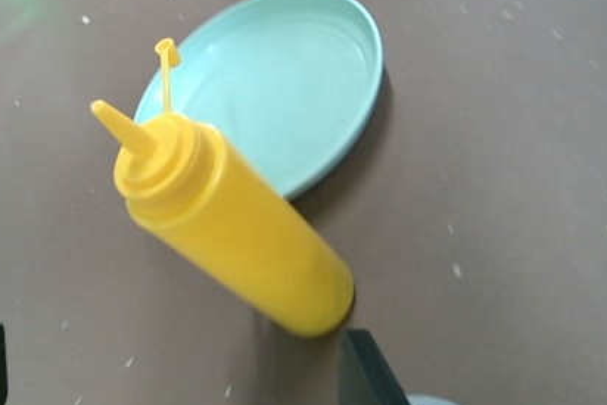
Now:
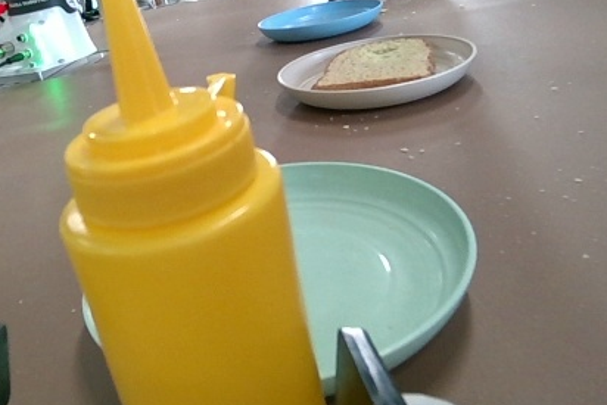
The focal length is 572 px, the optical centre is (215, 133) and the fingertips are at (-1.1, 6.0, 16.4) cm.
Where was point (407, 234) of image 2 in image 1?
[334, 35]
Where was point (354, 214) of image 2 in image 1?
[296, 28]
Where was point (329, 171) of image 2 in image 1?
[269, 3]
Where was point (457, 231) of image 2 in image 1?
[367, 28]
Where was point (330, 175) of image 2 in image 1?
[271, 6]
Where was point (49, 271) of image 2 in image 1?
[98, 158]
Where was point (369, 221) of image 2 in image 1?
[307, 32]
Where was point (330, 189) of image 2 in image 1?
[274, 15]
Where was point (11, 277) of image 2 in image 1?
[74, 174]
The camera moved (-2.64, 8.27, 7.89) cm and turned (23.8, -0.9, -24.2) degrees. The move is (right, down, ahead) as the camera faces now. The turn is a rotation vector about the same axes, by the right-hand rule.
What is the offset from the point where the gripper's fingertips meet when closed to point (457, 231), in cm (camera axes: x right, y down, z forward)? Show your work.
In image 1: (367, 28)
Lens distortion: small
Without the rotation = (367, 28) rotated by (-23.8, 0.9, 24.2) degrees = (361, 340)
Parallax in y = 340 − 231 = 109 px
Pixels from centre = 340 − 133 = 207 px
Depth = (focal length × move down − pixels from centre × move ahead) / parallax = (572 × 8.27 − 207 × 7.89) / 109 = (4730.44 − 1633.23) / 109 = 3097.21 / 109 = 28.4 cm
Right of the camera = (x − centre x) × depth / focal length = (457 − 215) × 28.4 / 572 = 12.0 cm
Down from the camera = (y − centre y) × depth / focal length = (231 − 133) × 28.4 / 572 = 4.9 cm
Offset = (right, down, depth) − fingertips = (12.0, 4.9, 28.4) − (-1.1, 6.0, 16.4) = (13.1, -1.1, 12.0) cm
If I closed now, would that point be between the fingertips? no
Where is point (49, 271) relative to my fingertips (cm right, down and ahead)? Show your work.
In image 1: (98, 158)
Lens distortion: small
Without the rotation = (98, 158) rotated by (-23.8, 0.9, 24.2) degrees = (44, 351)
Parallax in y = 351 − 271 = 80 px
Pixels from centre = 351 − 133 = 218 px
Depth = (focal length × move down − pixels from centre × move ahead) / parallax = (572 × 8.27 − 218 × 7.89) / 80 = (4730.44 − 1720.02) / 80 = 3010.42 / 80 = 37.6 cm
Right of the camera = (x − centre x) × depth / focal length = (49 − 215) × 37.6 / 572 = -10.9 cm
Down from the camera = (y − centre y) × depth / focal length = (271 − 133) × 37.6 / 572 = 9.1 cm
Offset = (right, down, depth) − fingertips = (-10.9, 9.1, 37.6) − (-1.1, 6.0, 16.4) = (-9.8, 3.1, 21.2) cm
If I closed now, would that point be between the fingertips? no
